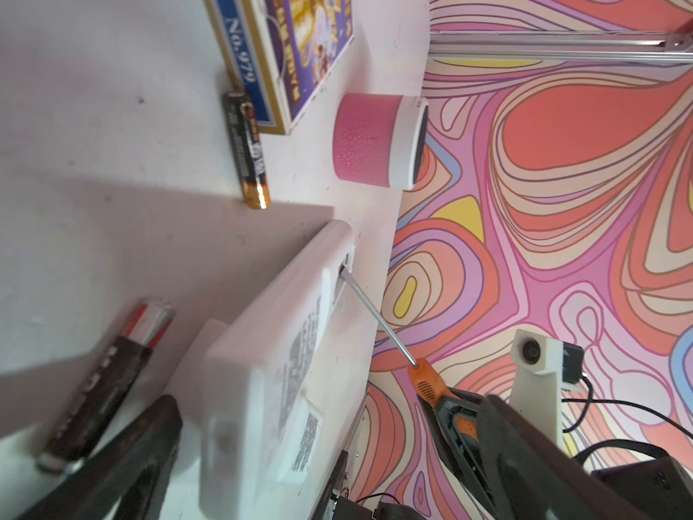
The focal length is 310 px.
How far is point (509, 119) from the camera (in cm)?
63.8
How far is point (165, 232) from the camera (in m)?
0.10
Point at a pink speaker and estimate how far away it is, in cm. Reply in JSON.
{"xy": [381, 123], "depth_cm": 20.5}
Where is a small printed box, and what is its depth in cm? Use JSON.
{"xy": [280, 11], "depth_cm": 10.1}
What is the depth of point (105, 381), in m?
0.08
